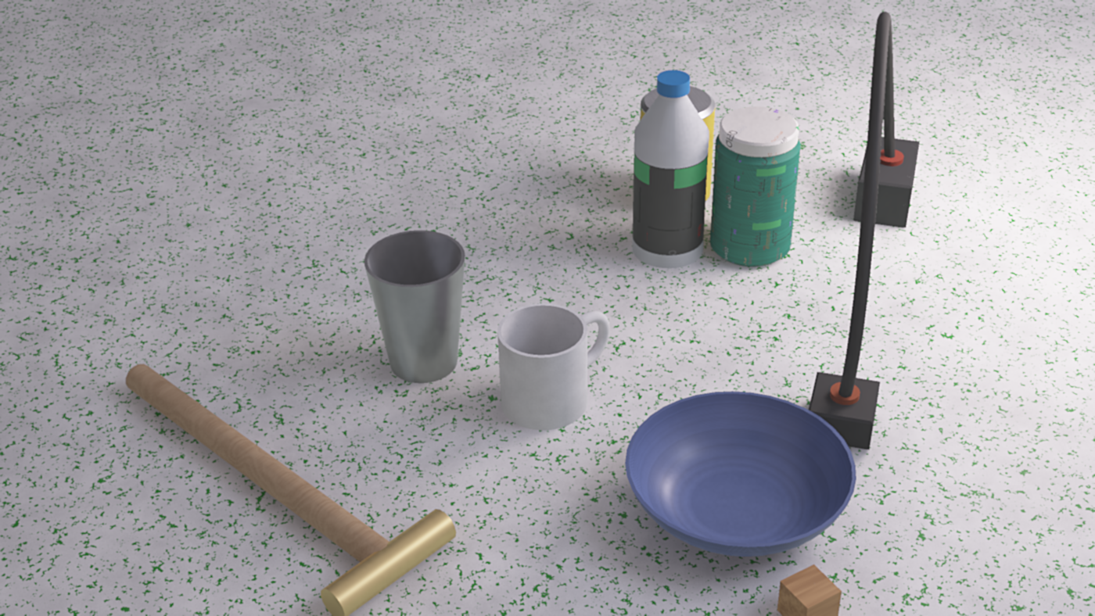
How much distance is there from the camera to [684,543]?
3.647ft

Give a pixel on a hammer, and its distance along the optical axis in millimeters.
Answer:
(303, 499), 1124 millimeters

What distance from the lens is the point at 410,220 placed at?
148.4cm

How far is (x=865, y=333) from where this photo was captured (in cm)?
131.8

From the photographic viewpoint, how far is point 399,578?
42.43 inches

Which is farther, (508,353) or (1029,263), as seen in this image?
(1029,263)

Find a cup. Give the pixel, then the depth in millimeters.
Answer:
[418,309], 1214 millimeters

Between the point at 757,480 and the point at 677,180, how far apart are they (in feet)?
1.05

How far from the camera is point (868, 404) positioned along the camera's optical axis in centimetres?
119.1

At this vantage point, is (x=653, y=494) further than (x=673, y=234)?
No

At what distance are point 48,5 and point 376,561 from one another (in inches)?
45.64

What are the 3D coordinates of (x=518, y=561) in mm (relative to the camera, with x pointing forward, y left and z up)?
(1100, 21, -190)

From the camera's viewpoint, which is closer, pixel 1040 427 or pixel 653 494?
pixel 653 494

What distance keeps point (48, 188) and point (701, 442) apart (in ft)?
2.57

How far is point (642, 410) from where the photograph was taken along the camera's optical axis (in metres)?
1.24

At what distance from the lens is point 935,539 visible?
1.11m

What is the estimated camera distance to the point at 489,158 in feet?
5.19

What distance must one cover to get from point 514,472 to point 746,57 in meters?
0.77

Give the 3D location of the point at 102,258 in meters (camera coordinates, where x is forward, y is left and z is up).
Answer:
(1.439, 0.437, 0.049)
